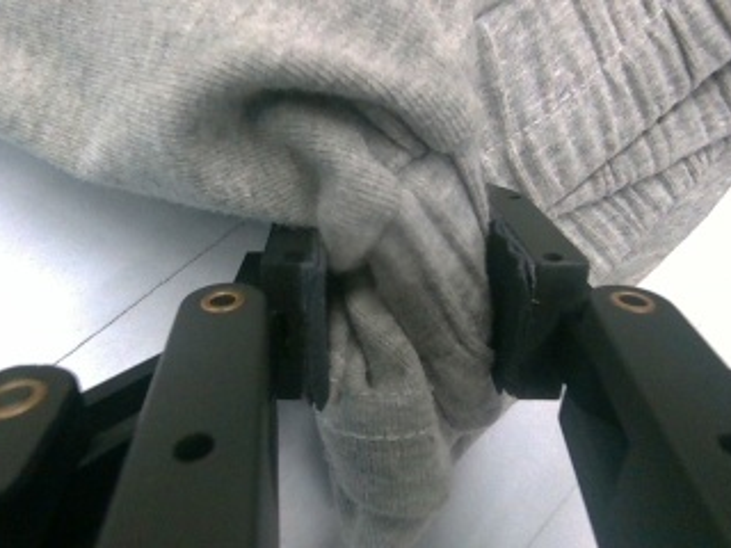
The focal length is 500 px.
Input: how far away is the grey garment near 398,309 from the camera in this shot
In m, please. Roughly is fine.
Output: 0.08 metres or so.
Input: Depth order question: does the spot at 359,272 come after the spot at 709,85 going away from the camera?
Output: Nope.
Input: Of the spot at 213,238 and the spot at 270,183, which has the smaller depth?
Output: The spot at 270,183 is closer to the camera.
